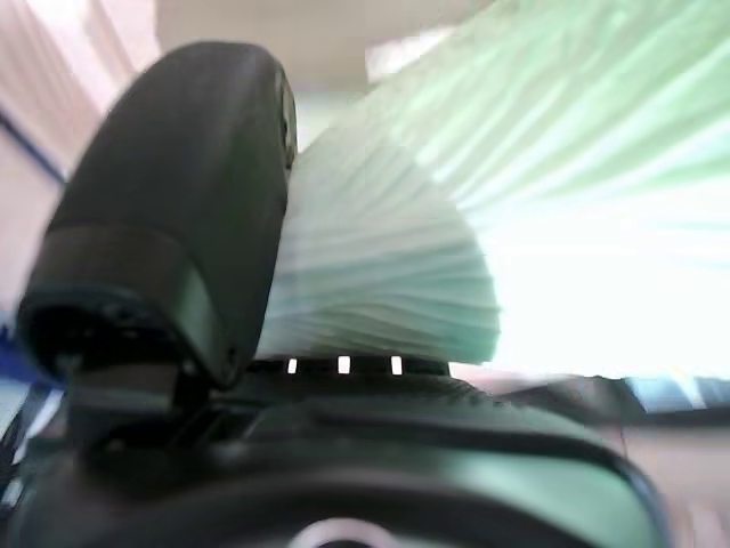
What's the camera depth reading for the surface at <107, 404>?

about 5.1cm

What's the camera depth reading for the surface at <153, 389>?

about 5.2cm

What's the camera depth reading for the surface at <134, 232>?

about 5.1cm

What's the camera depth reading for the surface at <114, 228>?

about 5.1cm

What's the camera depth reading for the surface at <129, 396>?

about 5.1cm

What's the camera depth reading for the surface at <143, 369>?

about 5.3cm

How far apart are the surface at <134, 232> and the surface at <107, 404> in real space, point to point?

about 2.6cm

